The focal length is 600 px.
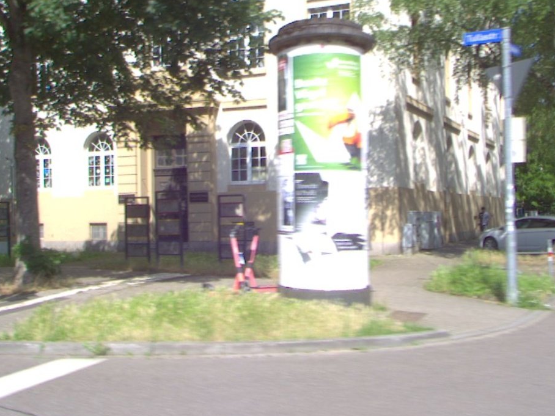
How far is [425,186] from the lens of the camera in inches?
973

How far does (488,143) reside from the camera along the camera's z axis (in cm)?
3619

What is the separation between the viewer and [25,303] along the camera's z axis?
9984mm

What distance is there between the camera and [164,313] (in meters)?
7.25

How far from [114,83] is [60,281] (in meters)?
6.06

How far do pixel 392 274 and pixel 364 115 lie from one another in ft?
24.4

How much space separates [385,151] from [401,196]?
1.62 metres

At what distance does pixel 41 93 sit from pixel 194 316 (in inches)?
399

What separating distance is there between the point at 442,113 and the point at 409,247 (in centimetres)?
824

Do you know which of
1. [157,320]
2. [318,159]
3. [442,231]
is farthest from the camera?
[442,231]

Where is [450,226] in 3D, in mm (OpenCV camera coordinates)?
(7908, 806, 27659)

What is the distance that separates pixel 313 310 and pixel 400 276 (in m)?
8.09

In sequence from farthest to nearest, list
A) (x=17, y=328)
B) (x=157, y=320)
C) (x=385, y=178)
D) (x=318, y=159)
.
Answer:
(x=385, y=178), (x=318, y=159), (x=157, y=320), (x=17, y=328)

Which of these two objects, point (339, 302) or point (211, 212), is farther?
point (211, 212)

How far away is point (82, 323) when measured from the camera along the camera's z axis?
22.8ft

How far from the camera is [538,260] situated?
18.7m

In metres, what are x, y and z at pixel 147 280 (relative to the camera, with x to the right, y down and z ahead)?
(-2.81, 1.50, 12.92)

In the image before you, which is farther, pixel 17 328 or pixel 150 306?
pixel 150 306

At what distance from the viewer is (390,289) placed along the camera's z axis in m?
12.1

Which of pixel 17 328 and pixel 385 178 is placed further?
pixel 385 178

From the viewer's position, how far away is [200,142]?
75.2 feet

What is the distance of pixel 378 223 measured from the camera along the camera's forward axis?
824 inches

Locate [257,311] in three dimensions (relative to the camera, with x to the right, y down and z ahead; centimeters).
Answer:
(-25, 122, 739)
